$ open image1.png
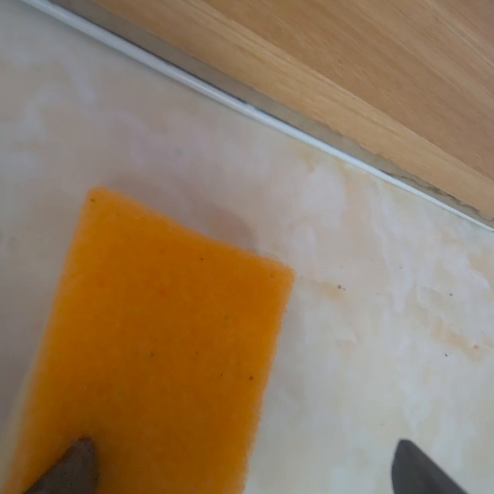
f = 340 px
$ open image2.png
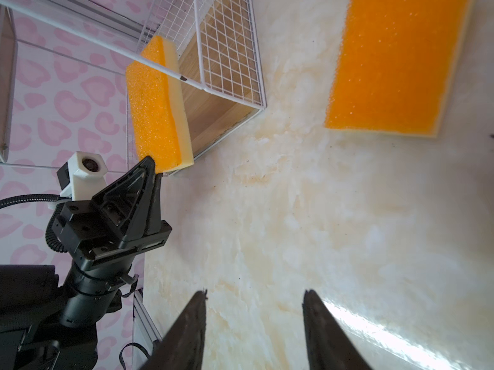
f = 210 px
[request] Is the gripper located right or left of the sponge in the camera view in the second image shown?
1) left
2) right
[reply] 1)
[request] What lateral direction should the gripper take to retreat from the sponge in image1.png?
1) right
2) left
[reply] 1)
